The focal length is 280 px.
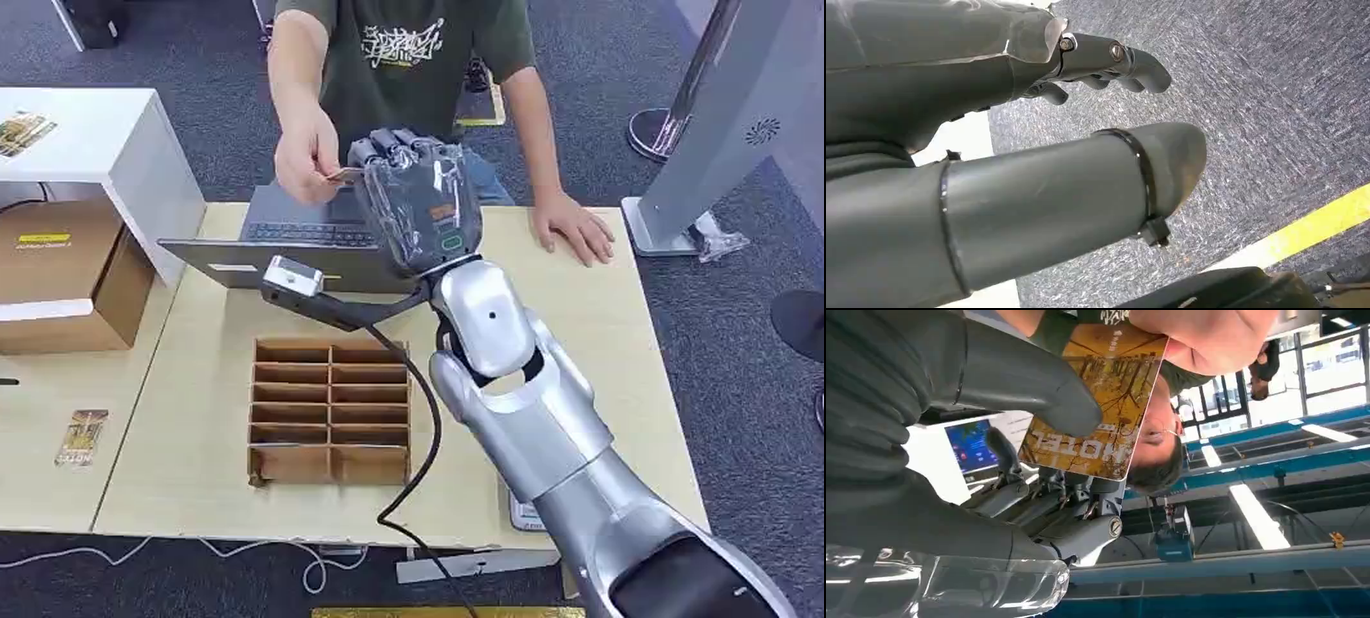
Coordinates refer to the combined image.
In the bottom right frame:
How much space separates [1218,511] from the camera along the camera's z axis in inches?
110.39

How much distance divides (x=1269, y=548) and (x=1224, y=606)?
1.786 feet

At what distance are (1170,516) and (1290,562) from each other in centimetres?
88.1

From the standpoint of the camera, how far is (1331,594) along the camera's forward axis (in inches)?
69.15

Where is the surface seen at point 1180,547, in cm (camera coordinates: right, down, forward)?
(59.3, 58.7, 200.5)

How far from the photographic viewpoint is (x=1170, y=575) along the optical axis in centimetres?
217.0

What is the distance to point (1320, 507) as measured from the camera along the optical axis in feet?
9.003

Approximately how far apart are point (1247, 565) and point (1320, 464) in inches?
90.95

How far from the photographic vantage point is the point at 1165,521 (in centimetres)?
213.8

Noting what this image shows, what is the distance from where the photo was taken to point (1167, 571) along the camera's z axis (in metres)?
2.167

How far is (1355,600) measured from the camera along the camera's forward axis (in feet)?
5.603

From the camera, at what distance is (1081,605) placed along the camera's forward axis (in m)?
2.385

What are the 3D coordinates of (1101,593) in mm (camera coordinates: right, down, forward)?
(26, 1140, 2477)
